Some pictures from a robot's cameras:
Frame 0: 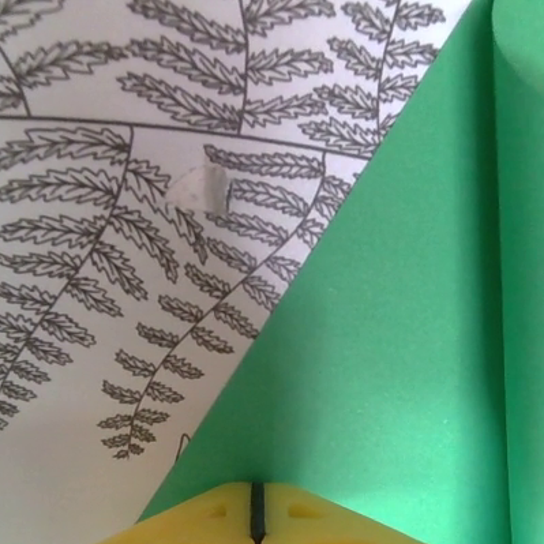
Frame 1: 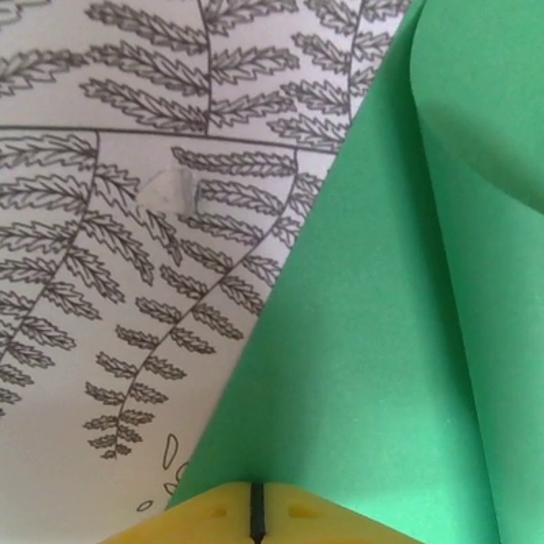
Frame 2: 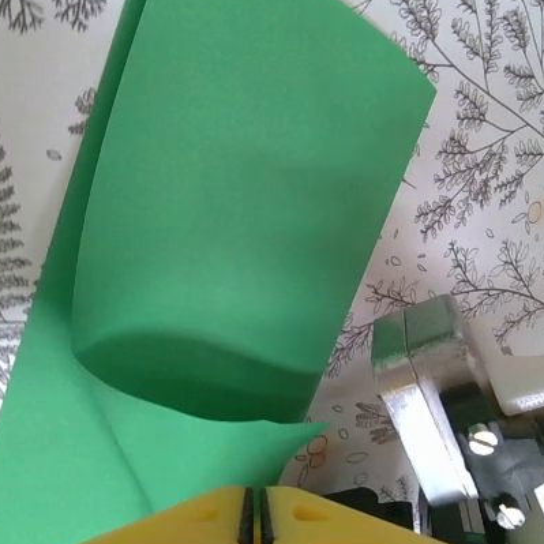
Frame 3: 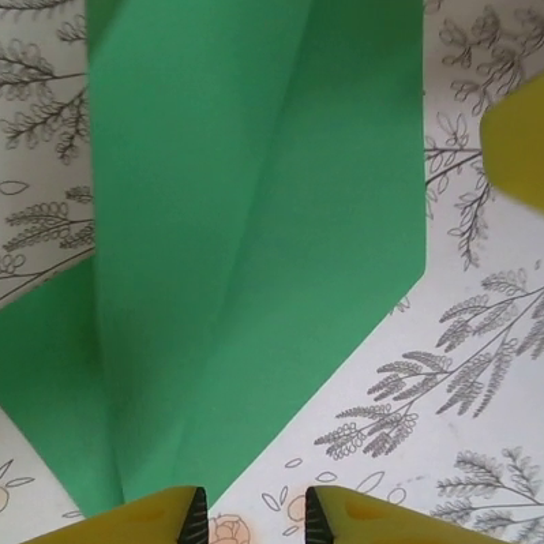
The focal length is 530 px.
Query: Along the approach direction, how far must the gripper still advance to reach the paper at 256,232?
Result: 7.4 centimetres
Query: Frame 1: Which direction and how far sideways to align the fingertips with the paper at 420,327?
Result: 2.5 centimetres right
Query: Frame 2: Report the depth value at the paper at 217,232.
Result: 14.4 centimetres
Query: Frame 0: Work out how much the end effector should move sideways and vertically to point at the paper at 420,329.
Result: 2.6 centimetres right, 3.3 centimetres up
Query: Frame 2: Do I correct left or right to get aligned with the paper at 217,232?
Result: Left
